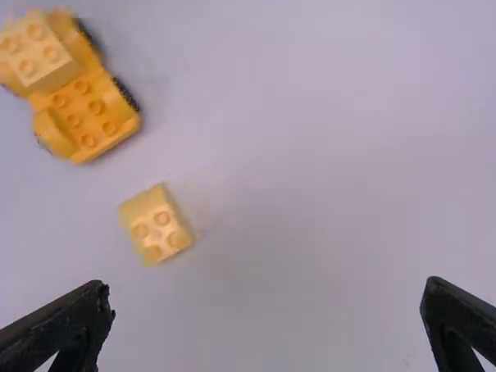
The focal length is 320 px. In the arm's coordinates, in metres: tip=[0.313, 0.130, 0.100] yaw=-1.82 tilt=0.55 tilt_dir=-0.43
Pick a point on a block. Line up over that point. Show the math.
Block: at (159, 232)
Going straight down, the gripper lands at: (246, 245)
Gap right in the image ~ -0.056 m
Gap up in the image ~ 0.012 m
Image right, in the arm's axes = (cos(yaw), sin(yaw)) = (cos(-1.82), sin(-1.82)) = (-0.247, -0.969)
Image up, in the arm's axes = (-sin(yaw), cos(yaw)) = (0.969, -0.247)
Move = gap right * image right + gap up * image up = -0.056 * (-0.247, -0.969) + 0.012 * (0.969, -0.247) = (0.025, 0.051) m
Target = tip + move = (0.313, 0.130) + (0.025, 0.051) = (0.338, 0.181) m
Distance to move = sqrt(0.025**2 + 0.051**2) = 0.057 m
Already lined up (within 0.02 m)? 0.057 >= 0.02, so no
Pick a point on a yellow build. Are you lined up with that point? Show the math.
Yellow build: at (52, 66)
Going straight down, the gripper lands at: (246, 245)
Gap right in the image ~ -0.115 m
Gap up in the image ~ 0.110 m
Image right, in the arm's axes = (cos(yaw), sin(yaw)) = (cos(-1.82), sin(-1.82)) = (-0.247, -0.969)
Image up, in the arm's axes = (-sin(yaw), cos(yaw)) = (0.969, -0.247)
Move = gap right * image right + gap up * image up = -0.115 * (-0.247, -0.969) + 0.110 * (0.969, -0.247) = (0.135, 0.084) m
Target = tip + move = (0.313, 0.130) + (0.135, 0.084) = (0.448, 0.214) m
Distance to move = sqrt(0.135**2 + 0.084**2) = 0.159 m
Lined up (within 0.02 m)? 0.159 >= 0.02, so no
